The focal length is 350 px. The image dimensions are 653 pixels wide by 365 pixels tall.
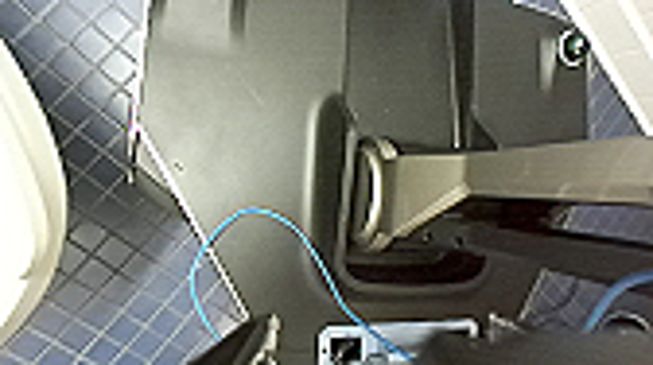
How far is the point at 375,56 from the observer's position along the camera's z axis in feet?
1.577

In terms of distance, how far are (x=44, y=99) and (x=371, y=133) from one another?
556mm

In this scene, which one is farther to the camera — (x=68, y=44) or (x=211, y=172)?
(x=68, y=44)

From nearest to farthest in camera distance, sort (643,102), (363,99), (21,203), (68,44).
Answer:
(21,203), (363,99), (68,44), (643,102)

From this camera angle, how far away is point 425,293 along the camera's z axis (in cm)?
41.7

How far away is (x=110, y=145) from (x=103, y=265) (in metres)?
0.217

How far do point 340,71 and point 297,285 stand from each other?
0.849 ft

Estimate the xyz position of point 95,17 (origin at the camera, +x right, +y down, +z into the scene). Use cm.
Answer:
(-39.4, -30.4, 60.1)

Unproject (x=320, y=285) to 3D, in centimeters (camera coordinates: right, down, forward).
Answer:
(-0.1, 10.8, 40.1)

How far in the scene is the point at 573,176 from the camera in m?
0.193

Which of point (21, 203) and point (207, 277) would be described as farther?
point (207, 277)

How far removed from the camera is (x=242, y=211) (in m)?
0.376

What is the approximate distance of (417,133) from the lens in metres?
0.483

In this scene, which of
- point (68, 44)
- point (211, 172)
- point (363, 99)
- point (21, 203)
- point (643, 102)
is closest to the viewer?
point (21, 203)

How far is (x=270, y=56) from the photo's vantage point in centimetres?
40.3

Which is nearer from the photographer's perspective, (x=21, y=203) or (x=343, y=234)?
(x=21, y=203)

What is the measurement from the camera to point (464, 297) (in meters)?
0.457

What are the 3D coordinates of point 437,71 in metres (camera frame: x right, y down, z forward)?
(0.168, -0.175, 0.505)

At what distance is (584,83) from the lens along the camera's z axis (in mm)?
540

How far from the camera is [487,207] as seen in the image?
0.290 metres

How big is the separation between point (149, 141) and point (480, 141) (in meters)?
0.406

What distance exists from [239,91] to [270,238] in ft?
0.554

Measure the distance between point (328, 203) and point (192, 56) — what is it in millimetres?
219
